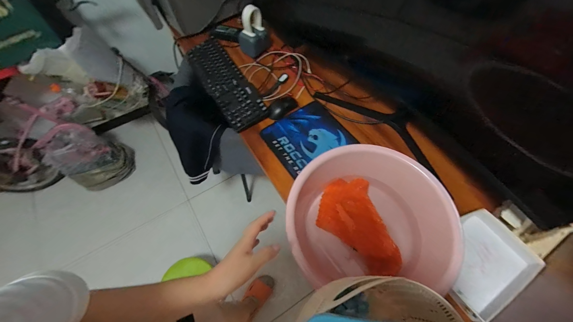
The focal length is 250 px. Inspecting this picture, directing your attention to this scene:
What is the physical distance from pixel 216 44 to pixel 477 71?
856mm

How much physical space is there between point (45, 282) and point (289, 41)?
0.998m

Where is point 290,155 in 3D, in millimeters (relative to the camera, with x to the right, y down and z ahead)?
(13, -16, 755)

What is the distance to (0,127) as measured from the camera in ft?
4.816

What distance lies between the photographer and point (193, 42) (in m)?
1.062

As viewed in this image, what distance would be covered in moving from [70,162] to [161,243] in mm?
732

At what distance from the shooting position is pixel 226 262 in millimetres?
380

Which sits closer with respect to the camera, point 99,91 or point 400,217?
point 400,217

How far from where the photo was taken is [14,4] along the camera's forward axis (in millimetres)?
935

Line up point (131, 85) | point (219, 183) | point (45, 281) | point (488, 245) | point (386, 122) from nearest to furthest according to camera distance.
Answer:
point (45, 281) → point (488, 245) → point (386, 122) → point (131, 85) → point (219, 183)

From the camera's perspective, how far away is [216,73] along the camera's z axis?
35.31 inches

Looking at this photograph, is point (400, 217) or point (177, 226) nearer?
point (400, 217)

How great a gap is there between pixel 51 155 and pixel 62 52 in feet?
2.074

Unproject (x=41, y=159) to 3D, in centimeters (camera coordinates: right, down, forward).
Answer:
(-138.3, -0.8, 138.8)

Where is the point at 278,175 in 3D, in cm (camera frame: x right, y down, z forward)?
(-2.3, 4.3, 71.7)

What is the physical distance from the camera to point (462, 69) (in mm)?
675

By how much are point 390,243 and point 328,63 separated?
0.666 metres

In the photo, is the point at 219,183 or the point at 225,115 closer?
the point at 225,115

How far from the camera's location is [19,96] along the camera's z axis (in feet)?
4.227

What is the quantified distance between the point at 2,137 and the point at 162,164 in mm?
890

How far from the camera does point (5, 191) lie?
1.707 m

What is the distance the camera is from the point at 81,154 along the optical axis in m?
1.418

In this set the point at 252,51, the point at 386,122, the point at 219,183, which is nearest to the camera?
the point at 386,122
